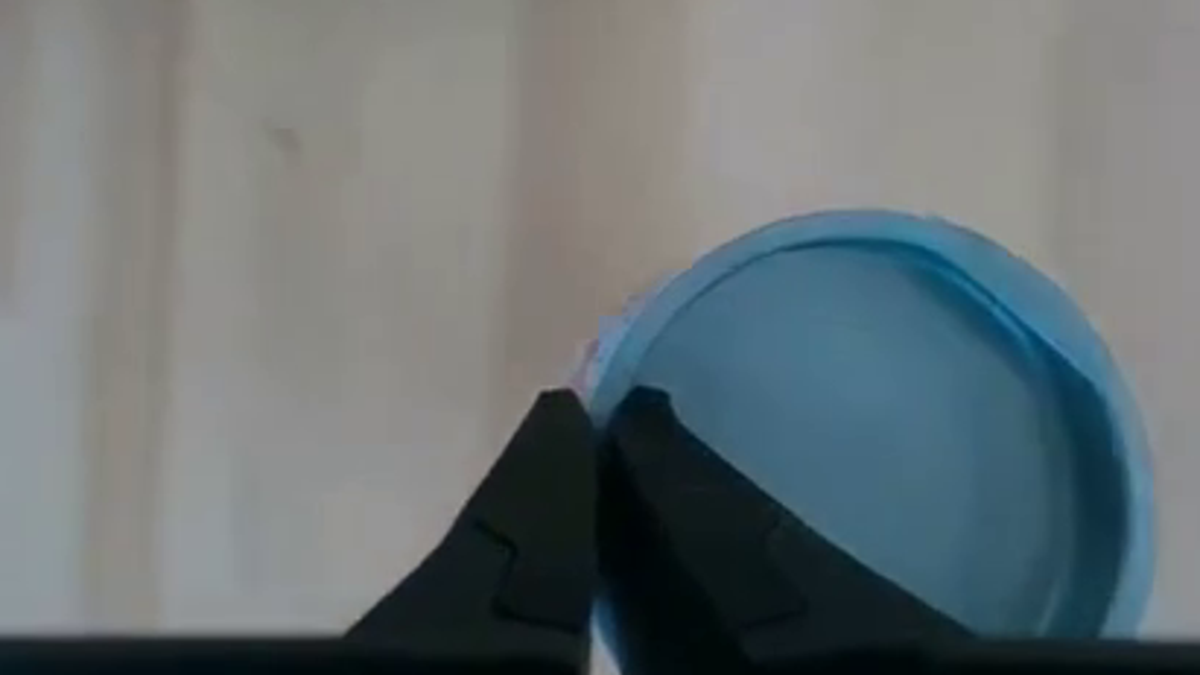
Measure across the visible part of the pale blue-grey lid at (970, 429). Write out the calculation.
Actual size ≈ 5.7 cm
Edge pixels: (686, 271), (1148, 528)
Size in the image = sqrt((1148 - 686)^2 + (528 - 271)^2) = 529 px
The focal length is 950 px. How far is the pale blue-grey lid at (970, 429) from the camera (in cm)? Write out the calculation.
Depth = focal length * actual size / size in the image = 950 * 5.7 / 529 = 10.2 cm
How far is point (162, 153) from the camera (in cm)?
27.3
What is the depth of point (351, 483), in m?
0.269
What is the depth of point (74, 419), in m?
0.277
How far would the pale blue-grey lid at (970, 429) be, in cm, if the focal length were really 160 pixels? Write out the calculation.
Depth = focal length * actual size / size in the image = 160 * 5.7 / 529 = 1.7 cm
